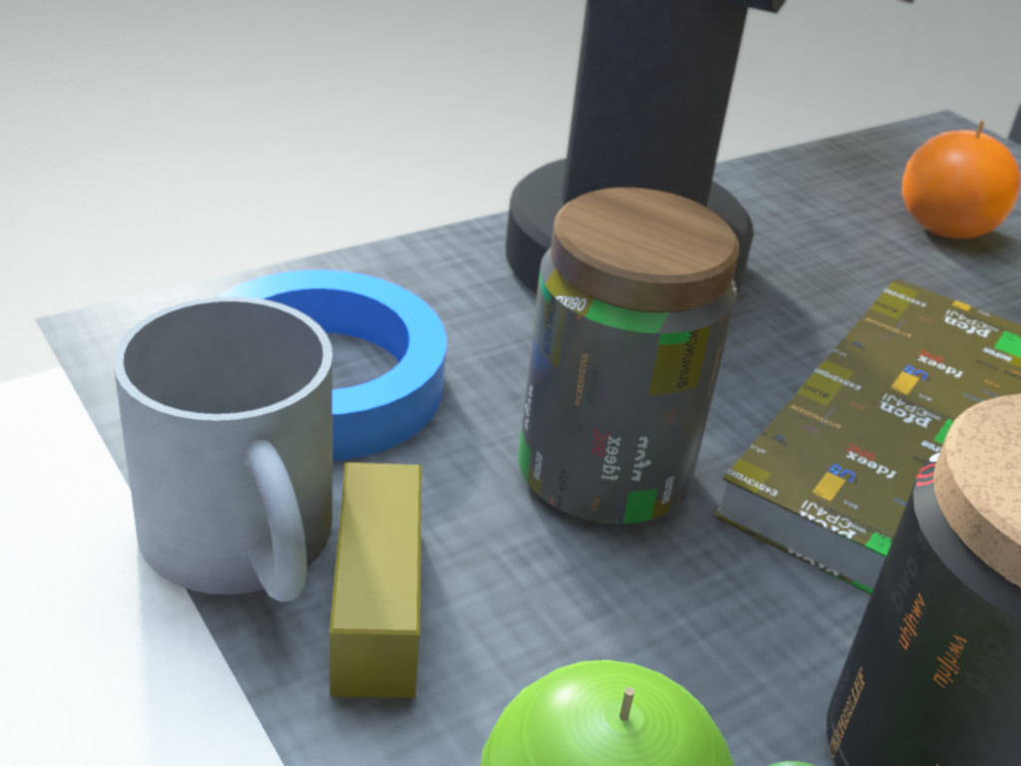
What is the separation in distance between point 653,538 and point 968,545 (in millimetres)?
166

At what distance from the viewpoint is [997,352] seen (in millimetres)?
546

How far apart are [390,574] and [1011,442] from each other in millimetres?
191

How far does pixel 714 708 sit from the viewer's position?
393 mm

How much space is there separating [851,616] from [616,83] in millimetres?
252

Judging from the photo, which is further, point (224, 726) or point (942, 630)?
point (224, 726)

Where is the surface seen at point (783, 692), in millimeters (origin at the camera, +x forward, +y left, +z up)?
(401, -92, -104)

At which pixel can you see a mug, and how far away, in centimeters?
(222, 455), 37.6 centimeters

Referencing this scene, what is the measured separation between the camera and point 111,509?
1.454 feet

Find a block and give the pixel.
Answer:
[377,583]

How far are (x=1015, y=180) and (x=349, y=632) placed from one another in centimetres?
46.9

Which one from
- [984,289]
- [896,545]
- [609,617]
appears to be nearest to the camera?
[896,545]

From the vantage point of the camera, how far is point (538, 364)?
1.428ft

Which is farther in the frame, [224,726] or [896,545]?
[224,726]

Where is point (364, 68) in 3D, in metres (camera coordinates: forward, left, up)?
(2.991, 0.368, 0.792)

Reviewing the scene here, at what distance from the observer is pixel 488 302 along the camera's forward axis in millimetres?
579

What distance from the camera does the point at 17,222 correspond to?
224.3 centimetres

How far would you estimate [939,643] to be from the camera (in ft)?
1.033

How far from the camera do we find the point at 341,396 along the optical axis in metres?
0.470
